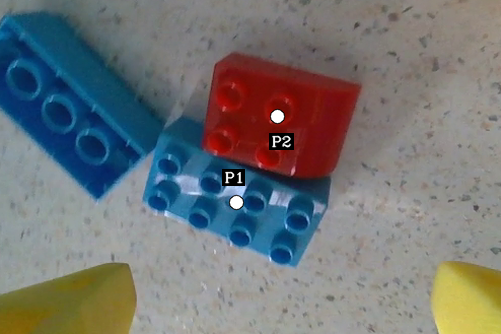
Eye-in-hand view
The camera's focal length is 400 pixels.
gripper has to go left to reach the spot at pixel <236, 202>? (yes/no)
yes
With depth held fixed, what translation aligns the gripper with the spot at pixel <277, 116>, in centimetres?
0.1 left; 2.3 up
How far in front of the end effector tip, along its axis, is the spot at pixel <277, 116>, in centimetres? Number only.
4.5
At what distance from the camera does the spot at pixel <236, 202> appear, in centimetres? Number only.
14.2
